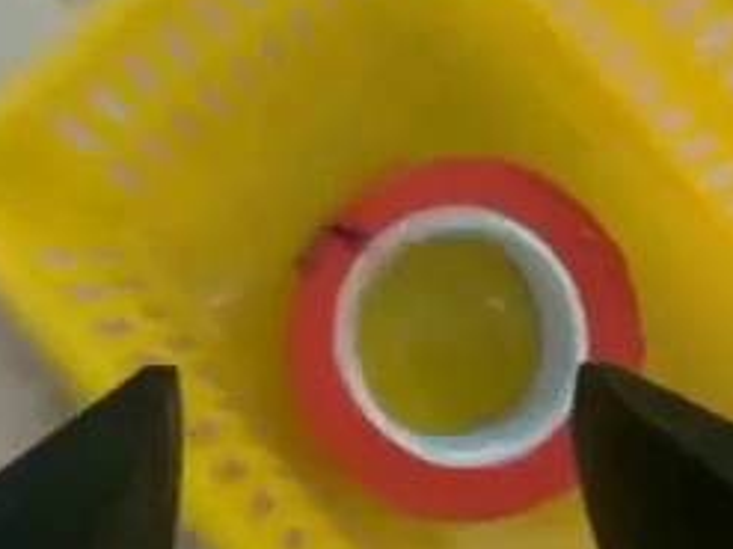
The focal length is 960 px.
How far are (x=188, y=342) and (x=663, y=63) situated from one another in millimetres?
102

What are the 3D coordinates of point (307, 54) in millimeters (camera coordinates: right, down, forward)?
(-12, -44, 193)

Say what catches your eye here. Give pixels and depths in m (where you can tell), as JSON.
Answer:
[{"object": "yellow basket", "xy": [81, 114]}, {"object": "red tape roll", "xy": [464, 330], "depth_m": 0.188}]

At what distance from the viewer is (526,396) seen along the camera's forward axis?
0.185 m

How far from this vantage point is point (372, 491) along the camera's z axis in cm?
17.1

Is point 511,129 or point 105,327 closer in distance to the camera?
point 105,327

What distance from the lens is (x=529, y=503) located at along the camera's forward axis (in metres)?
0.172

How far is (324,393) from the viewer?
0.170 m

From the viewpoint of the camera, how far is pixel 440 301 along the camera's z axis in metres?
0.188

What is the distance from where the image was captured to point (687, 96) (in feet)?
0.581

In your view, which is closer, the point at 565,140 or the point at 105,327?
the point at 105,327

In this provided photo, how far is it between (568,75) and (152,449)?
134mm

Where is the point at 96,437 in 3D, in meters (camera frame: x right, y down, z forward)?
(-0.024, 0.015, 0.086)

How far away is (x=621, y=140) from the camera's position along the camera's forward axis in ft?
0.641

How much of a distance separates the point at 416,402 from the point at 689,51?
80 millimetres

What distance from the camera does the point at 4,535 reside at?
0.068 meters

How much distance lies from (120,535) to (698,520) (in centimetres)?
5.1

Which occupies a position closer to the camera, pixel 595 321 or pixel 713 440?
pixel 713 440
